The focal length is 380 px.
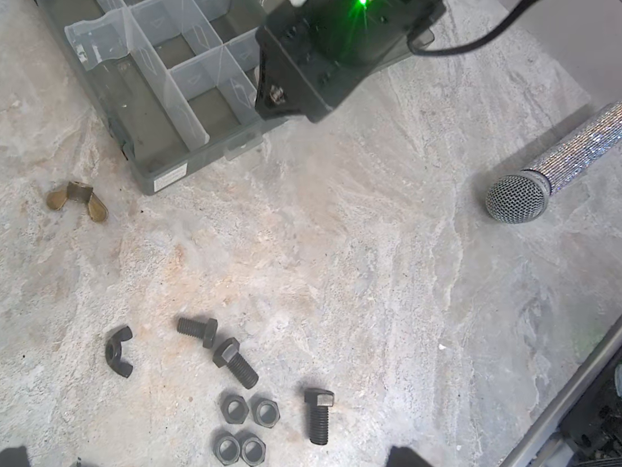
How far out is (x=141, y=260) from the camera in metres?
0.321

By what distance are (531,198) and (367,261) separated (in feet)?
0.562

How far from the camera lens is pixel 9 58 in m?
0.329

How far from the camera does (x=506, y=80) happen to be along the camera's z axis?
56.0 cm

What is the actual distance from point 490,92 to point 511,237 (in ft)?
0.578

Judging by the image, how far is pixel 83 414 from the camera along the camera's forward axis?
26.7 centimetres

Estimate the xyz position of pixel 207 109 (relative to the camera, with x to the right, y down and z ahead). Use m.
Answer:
(-0.111, -0.123, 0.392)

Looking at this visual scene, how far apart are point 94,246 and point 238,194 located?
147 millimetres

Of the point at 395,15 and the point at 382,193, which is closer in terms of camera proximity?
the point at 395,15

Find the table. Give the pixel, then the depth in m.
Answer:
(328, 252), 0.395 m

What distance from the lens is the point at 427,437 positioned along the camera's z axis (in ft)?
1.227

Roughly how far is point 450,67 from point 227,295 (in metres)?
0.390

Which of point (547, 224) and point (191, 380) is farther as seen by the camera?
point (547, 224)

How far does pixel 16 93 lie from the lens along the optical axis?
0.321 meters

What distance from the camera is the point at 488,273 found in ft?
1.494

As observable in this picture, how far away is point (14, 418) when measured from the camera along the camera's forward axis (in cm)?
24.6

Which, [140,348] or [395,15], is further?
[140,348]

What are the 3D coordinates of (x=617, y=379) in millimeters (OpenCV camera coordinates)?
(284, 134, 456)
